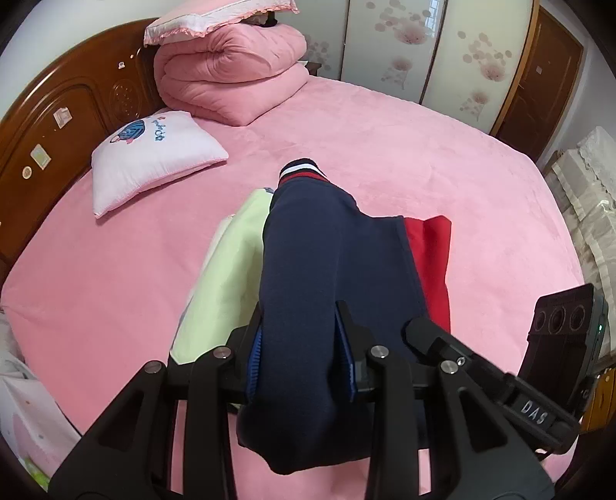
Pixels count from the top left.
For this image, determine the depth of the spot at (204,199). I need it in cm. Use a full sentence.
From the viewpoint of this photo, the spot at (204,199) is 57.5 centimeters away.
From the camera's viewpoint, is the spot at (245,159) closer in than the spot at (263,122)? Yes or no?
Yes
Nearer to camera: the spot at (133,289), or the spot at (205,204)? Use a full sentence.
Of the spot at (205,204) and the spot at (133,289), the one nearer the lens is the spot at (133,289).
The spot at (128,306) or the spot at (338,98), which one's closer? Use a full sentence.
Between the spot at (338,98) and the spot at (128,306), the one that comes first in depth is the spot at (128,306).
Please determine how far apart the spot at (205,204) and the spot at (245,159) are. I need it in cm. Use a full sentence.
Measured point to point, the spot at (205,204) and the spot at (245,159) are 21.3 centimeters apart.
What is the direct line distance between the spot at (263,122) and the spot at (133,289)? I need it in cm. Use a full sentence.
The Euclidean distance from the spot at (263,122) to the spot at (133,289) measures 75.9 centimeters.
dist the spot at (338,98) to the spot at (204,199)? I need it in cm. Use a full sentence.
The spot at (338,98) and the spot at (204,199) sit about 91.3 centimeters from each other.
